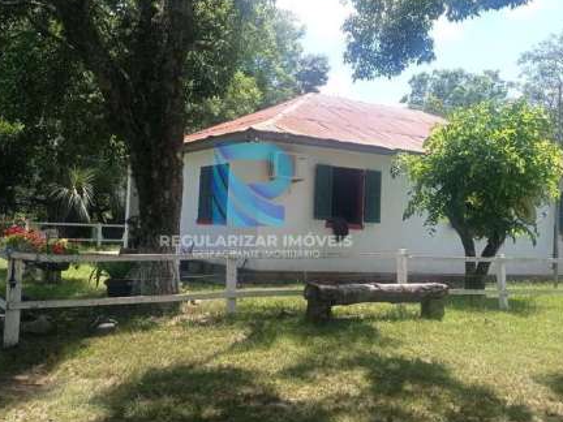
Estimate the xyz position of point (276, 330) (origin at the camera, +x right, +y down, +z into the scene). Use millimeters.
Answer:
(-57, 1407, 7561)

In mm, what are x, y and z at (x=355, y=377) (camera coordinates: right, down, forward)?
(655, 1485, 5766)

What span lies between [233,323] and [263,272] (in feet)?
13.6

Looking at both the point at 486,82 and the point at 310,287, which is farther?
the point at 486,82

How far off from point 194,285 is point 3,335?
191 inches

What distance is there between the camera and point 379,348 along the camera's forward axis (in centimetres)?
688

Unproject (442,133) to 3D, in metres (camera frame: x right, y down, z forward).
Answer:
(2.86, -1.38, 11.45)

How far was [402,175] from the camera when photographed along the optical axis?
13.8 metres

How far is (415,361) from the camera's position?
641 cm

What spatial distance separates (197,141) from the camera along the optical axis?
13.1 m

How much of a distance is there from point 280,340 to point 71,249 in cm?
483

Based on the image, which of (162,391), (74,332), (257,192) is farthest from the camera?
(257,192)

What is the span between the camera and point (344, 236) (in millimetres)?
12639

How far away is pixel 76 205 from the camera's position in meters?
20.3

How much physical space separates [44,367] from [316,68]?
115 ft

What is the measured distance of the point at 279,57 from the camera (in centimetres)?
2828

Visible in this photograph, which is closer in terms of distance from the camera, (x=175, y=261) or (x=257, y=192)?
(x=175, y=261)

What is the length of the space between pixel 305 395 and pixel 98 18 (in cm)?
659

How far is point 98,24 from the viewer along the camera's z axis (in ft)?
29.8

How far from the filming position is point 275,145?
11.9 m

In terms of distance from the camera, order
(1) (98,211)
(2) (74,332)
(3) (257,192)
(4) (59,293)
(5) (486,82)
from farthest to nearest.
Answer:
(5) (486,82)
(1) (98,211)
(3) (257,192)
(4) (59,293)
(2) (74,332)

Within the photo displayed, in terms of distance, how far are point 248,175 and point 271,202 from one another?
773mm

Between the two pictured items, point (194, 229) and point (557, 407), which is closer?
point (557, 407)
